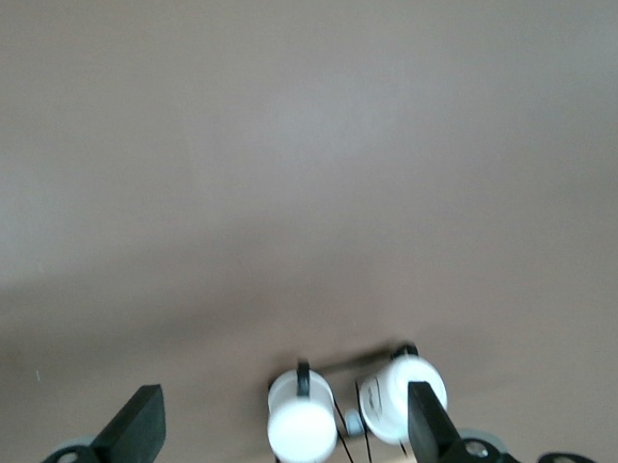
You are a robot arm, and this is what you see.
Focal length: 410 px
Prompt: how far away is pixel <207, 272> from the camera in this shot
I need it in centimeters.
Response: 62.3

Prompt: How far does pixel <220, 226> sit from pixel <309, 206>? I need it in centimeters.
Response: 13.5

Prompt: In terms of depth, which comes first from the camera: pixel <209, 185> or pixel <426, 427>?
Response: pixel <426, 427>

